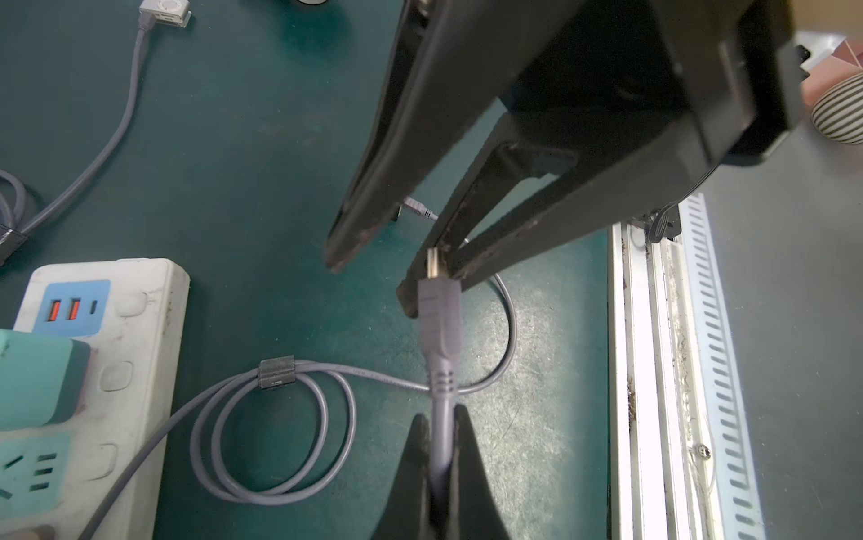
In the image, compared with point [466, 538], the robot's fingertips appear higher.
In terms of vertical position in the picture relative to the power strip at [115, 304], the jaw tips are further down.
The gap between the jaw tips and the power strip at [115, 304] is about 22 centimeters.
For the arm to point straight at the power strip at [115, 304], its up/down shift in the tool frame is 2 centimeters down.
